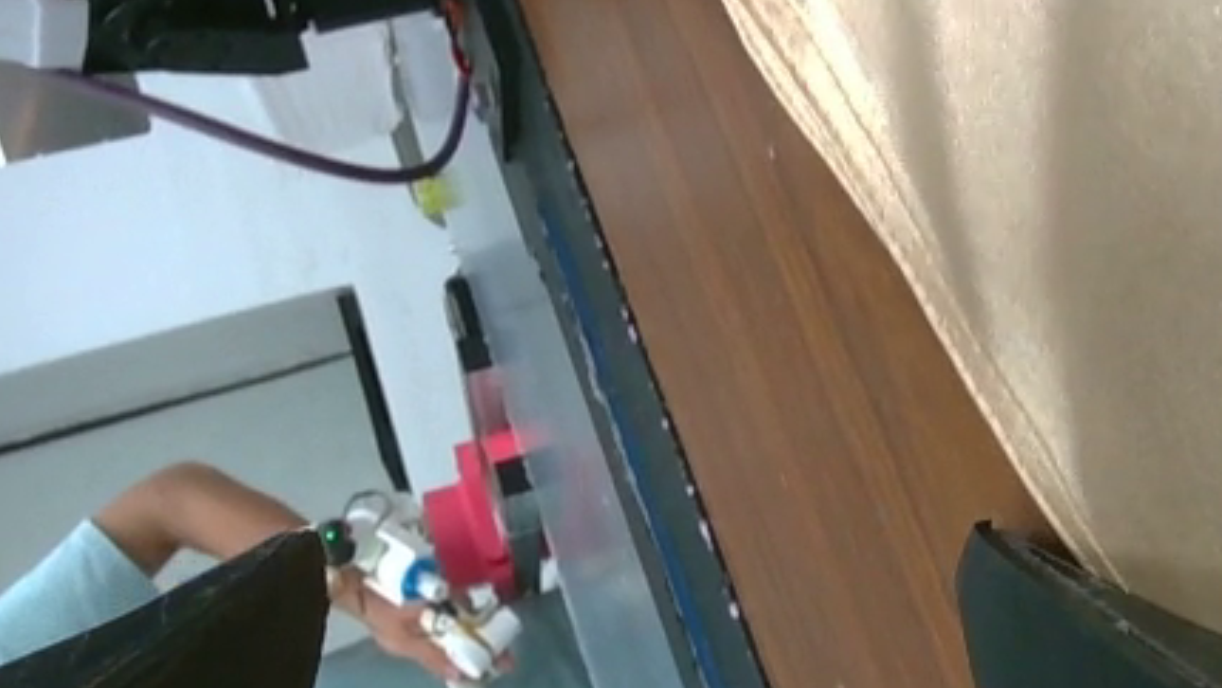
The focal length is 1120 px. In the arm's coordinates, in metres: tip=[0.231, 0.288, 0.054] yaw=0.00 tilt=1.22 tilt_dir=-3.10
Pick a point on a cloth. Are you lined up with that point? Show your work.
Cloth: at (1143, 15)
Going straight down, the gripper lands at: (956, 453)
Error right in the picture ≈ 0.007 m
Error up in the picture ≈ 0.075 m
Picture right, in the arm's axes = (cos(yaw), sin(yaw)) = (cos(0.00), sin(0.00)) = (1.000, 0.000)
Picture up, in the arm's axes = (-sin(yaw), cos(yaw)) = (0.000, 1.000)
Move = error right · picture right + error up · picture up = 0.007 · (1.000, 0.000) + 0.075 · (0.000, 1.000) = (0.007, 0.075) m
Goal = tip + move = (0.231, 0.288) + (0.007, 0.075) = (0.238, 0.363) m
Length of the move = √(0.007² + 0.075²) = 0.075 m
Lined up (within 0.02 m)? 0.075 ≥ 0.02, so no
